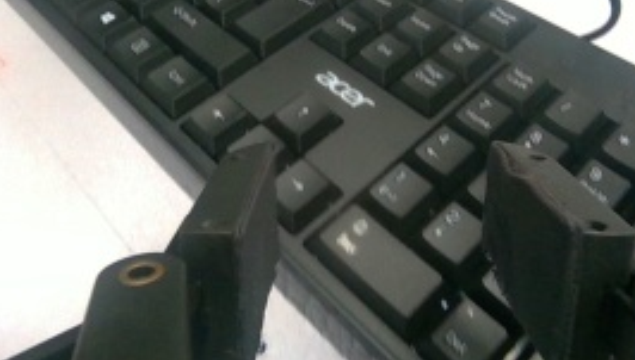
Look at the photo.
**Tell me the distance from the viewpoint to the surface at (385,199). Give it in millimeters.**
142 mm

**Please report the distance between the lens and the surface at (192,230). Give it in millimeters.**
74 mm

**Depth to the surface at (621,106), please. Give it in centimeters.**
15.5 cm

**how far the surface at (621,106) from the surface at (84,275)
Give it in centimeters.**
17.0 cm

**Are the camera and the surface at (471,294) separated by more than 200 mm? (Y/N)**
N

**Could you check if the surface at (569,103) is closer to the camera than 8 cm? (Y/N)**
N

